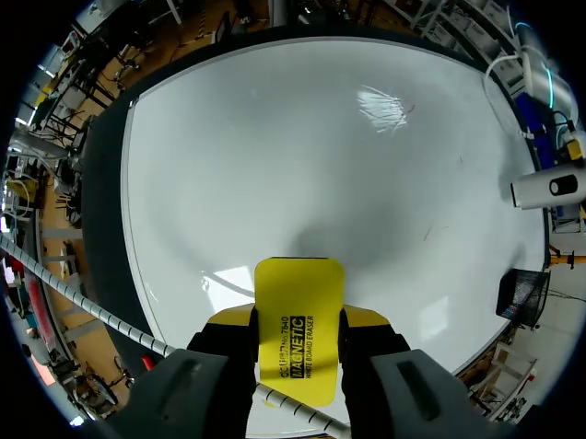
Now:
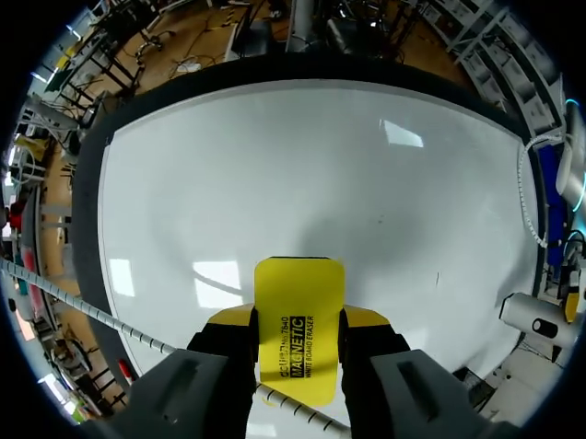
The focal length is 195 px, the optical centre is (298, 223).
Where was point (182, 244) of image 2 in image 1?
[238, 148]
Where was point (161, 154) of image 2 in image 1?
[204, 90]
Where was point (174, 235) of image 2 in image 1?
[227, 143]
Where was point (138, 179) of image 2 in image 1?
[178, 115]
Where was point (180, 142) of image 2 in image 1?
[223, 79]
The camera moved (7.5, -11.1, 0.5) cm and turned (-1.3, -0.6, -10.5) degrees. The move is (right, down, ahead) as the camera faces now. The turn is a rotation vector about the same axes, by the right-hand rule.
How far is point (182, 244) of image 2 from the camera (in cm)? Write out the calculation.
Match in image 1: (238, 148)
Lens distortion: too large to triangulate
Depth ≈ 17.3 cm
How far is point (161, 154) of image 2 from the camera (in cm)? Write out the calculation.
Match in image 1: (204, 90)
Lens distortion: too large to triangulate
Depth ≈ 17.5 cm
